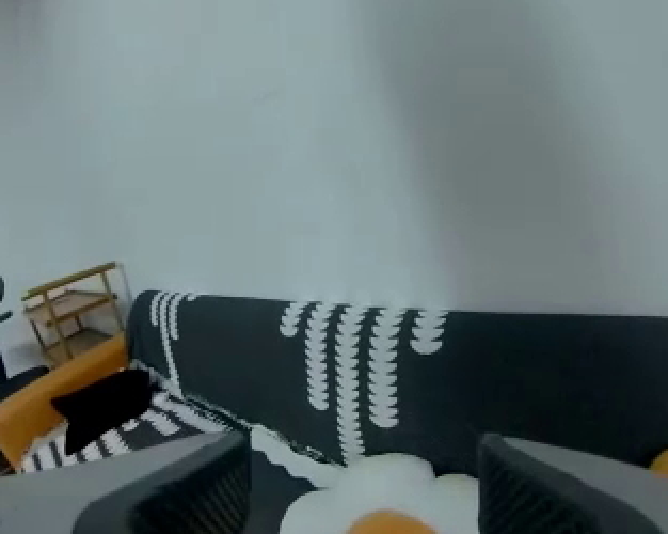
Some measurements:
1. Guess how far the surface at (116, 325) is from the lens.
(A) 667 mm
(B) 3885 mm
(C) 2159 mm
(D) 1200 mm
(D)
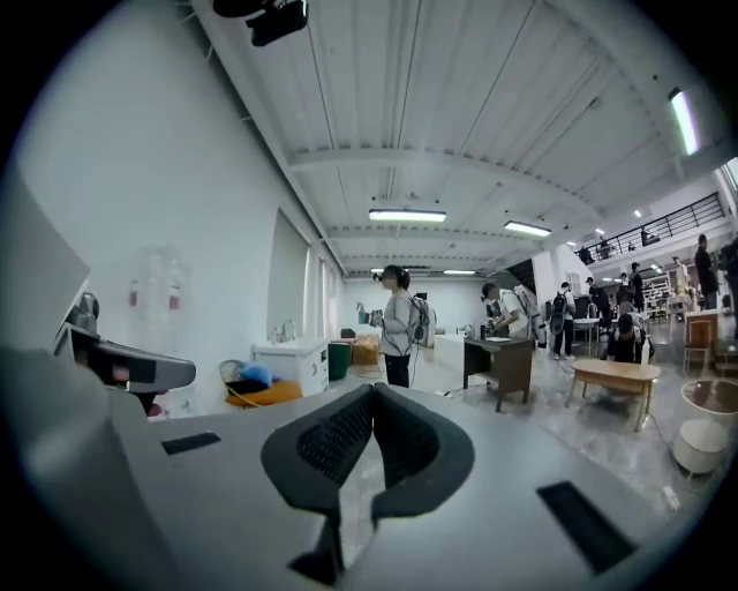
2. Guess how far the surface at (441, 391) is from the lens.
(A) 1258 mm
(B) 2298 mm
(B)
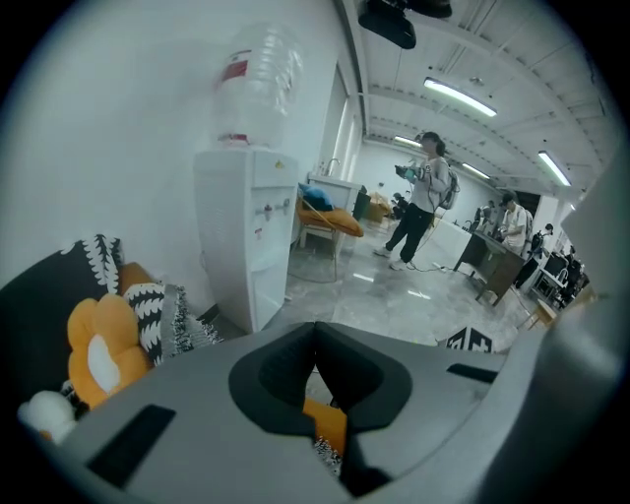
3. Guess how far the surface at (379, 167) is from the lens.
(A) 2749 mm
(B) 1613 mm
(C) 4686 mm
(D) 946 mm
(C)
